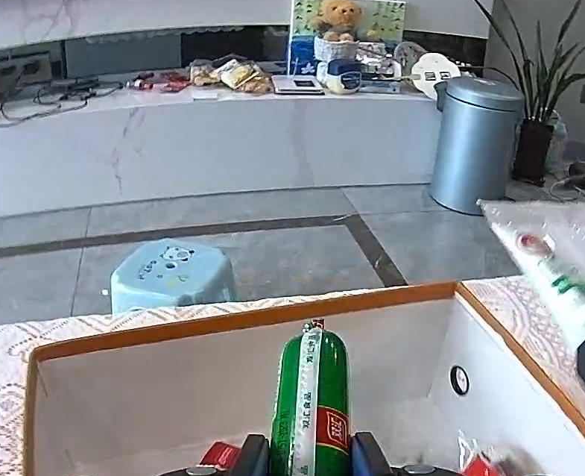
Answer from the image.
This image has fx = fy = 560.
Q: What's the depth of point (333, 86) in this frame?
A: 164.9 centimetres
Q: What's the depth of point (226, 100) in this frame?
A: 155.8 centimetres
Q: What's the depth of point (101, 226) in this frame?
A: 150.0 centimetres
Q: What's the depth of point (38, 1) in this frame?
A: 149.0 centimetres
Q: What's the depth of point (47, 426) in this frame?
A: 29.0 centimetres
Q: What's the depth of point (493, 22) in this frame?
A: 182.5 centimetres
